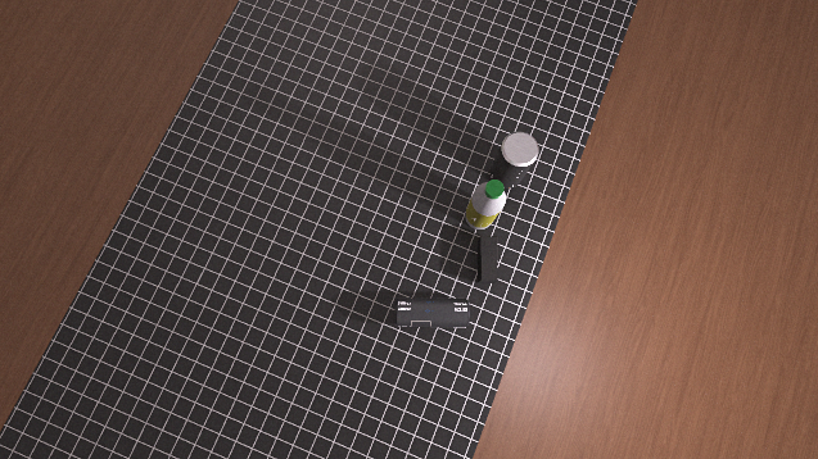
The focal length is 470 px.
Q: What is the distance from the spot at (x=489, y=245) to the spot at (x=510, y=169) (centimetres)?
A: 14.2 centimetres
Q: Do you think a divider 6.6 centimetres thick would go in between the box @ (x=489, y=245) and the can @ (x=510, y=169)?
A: yes
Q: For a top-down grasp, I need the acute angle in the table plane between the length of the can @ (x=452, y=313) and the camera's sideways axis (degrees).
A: 1°
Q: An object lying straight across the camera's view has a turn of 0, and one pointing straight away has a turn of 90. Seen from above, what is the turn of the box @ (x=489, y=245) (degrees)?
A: 89°
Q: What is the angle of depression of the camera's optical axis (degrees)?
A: 76°
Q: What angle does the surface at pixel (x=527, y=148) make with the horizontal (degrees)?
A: 0°
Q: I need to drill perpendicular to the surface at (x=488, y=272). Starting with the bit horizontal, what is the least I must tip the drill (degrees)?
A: 89°
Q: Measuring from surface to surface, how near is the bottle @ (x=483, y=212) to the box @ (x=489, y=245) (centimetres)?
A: 2.3 centimetres
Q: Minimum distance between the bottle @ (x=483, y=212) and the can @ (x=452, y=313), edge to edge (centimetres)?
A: 14.1 centimetres
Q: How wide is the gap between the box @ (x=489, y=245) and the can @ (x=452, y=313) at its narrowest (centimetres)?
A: 4.2 centimetres
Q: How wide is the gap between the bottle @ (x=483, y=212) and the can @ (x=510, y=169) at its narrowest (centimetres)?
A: 4.3 centimetres
